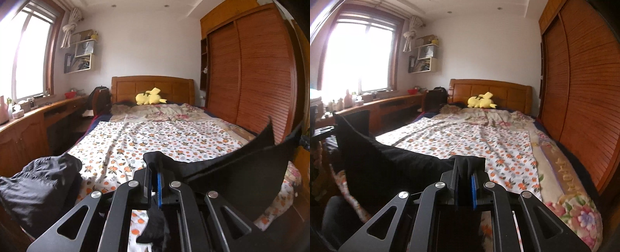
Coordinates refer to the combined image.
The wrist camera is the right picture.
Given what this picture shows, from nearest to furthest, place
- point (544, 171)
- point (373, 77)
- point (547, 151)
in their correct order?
point (544, 171) → point (547, 151) → point (373, 77)

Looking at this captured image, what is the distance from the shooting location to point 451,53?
196.8 cm

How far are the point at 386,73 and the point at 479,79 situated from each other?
1749 mm

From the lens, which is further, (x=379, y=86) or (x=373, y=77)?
(x=379, y=86)

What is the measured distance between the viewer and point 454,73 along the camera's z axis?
2096 millimetres

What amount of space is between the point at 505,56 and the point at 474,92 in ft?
2.946

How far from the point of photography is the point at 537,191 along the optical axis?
380 millimetres

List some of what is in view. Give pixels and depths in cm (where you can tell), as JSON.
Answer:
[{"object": "slatted wardrobe", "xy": [585, 97]}, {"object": "wooden headboard", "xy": [490, 87], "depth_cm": 192.0}]

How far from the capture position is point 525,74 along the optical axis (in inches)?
68.22

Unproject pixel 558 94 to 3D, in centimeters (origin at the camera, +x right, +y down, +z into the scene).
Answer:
(99.4, -39.6, 92.4)

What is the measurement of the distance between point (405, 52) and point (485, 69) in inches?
65.54

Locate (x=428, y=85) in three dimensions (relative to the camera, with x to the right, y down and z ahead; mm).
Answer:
(-787, -976, 2328)

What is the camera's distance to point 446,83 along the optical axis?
2201 millimetres

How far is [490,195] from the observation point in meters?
0.072

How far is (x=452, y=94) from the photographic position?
2.121m

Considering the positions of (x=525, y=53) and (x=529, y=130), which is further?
(x=525, y=53)

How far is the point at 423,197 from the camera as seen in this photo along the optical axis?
0.063 meters

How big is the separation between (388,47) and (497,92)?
228.3cm
